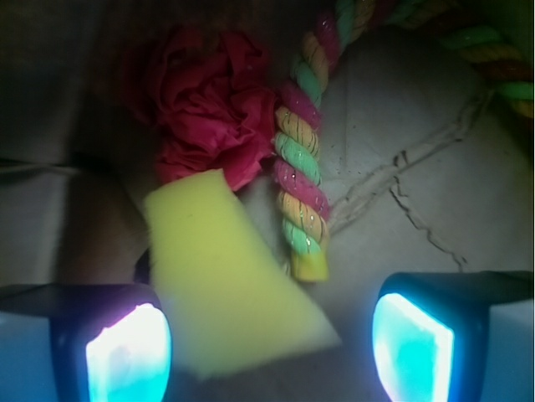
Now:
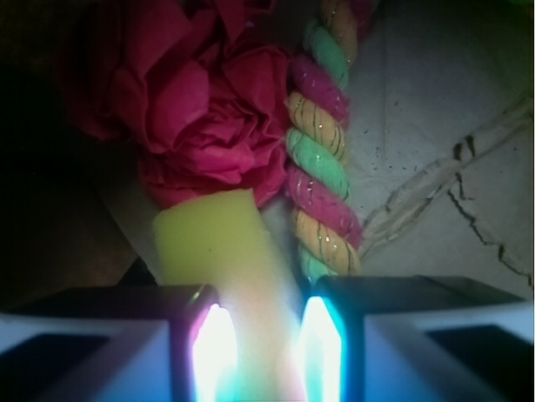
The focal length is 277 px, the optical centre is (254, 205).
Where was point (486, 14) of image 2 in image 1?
[422, 62]
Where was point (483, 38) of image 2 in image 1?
[418, 81]
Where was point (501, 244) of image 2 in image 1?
[429, 229]
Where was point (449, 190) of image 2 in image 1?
[390, 188]
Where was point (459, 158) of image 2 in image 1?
[396, 165]
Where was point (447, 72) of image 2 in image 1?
[390, 105]
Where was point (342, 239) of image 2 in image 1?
[316, 213]
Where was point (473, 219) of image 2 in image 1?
[408, 210]
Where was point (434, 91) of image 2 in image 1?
[380, 119]
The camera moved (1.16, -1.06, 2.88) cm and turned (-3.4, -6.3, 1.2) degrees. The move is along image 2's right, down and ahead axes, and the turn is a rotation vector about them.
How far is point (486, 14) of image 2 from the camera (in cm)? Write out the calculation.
Match in image 1: (422, 62)
Lens distortion: too large to triangulate
Depth ≈ 8.5 cm
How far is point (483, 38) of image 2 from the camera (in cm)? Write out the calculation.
Match in image 1: (418, 81)
Lens distortion: too large to triangulate
Depth ≈ 8.5 cm
